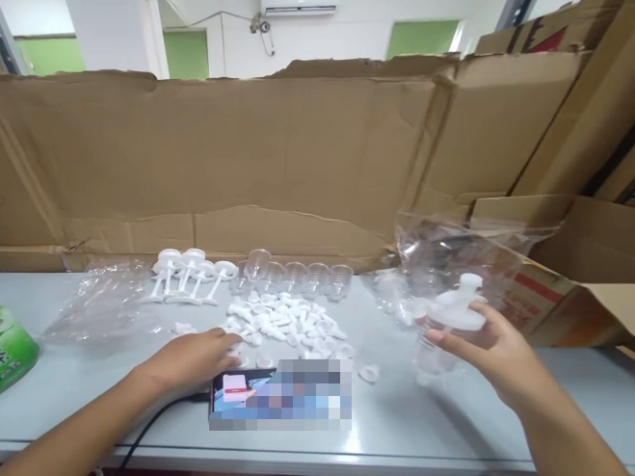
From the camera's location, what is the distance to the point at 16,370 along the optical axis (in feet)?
0.992

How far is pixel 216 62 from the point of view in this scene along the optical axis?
2.933 metres

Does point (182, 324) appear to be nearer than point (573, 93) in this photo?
Yes

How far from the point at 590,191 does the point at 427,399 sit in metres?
0.503

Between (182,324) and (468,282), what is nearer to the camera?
(468,282)

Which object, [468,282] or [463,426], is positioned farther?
[463,426]

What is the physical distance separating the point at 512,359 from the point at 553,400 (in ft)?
0.138

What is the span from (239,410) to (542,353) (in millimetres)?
444

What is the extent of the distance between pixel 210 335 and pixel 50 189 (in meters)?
0.475

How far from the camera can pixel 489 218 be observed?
61.7 cm

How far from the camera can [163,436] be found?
0.289m

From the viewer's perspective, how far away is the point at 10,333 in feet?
0.944

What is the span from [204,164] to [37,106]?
27.9cm

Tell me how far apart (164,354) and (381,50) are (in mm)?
3826

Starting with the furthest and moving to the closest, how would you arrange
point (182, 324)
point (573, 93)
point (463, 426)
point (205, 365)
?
point (573, 93)
point (182, 324)
point (463, 426)
point (205, 365)

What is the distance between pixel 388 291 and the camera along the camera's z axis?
1.944 ft

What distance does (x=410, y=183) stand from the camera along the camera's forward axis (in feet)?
1.896

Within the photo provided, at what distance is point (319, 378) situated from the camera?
343 mm

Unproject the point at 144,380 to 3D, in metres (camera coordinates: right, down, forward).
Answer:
(-0.170, 0.189, 0.262)

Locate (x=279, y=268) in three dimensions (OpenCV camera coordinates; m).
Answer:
(-0.080, 0.081, 0.599)

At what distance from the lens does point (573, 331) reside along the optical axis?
0.523 metres

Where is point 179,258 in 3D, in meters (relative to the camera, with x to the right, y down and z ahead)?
(-0.271, 0.054, 0.546)

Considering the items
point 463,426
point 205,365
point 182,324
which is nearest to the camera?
point 205,365
